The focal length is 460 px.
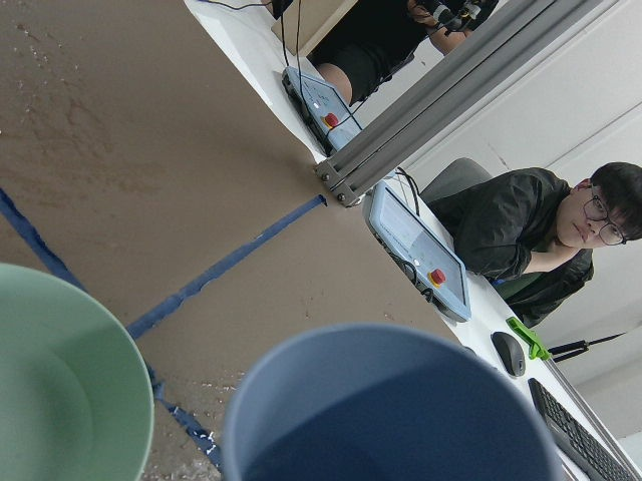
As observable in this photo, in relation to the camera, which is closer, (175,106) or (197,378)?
(197,378)

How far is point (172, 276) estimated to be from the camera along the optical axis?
0.325 m

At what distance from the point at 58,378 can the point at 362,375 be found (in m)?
0.153

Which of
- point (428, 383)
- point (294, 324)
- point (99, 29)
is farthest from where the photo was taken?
point (99, 29)

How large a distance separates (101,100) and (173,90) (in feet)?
0.331

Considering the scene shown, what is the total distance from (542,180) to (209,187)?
1065 mm

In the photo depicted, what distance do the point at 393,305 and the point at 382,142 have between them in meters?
0.193

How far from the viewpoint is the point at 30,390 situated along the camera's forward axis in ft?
0.697

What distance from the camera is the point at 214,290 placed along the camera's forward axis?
347 mm

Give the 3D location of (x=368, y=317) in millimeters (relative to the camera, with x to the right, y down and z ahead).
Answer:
(49, 83, 491)

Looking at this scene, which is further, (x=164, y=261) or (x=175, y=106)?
(x=175, y=106)

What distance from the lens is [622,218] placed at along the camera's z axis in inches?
43.41

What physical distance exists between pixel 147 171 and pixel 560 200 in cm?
116.7

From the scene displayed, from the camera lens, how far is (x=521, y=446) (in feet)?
0.453

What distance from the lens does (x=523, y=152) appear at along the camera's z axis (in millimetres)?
2307

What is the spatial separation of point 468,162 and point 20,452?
153.5cm

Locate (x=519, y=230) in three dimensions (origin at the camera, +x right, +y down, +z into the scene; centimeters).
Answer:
(50.2, -2.1, 118.2)

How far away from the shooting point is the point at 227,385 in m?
0.305

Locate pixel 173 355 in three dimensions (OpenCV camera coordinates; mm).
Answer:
(-93, 72, 288)

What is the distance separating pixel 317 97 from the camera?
3.380 feet

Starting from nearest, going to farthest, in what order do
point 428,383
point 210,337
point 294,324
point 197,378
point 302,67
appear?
point 428,383 < point 197,378 < point 210,337 < point 294,324 < point 302,67

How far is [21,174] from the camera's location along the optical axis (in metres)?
0.284

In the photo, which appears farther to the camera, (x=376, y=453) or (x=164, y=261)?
(x=164, y=261)
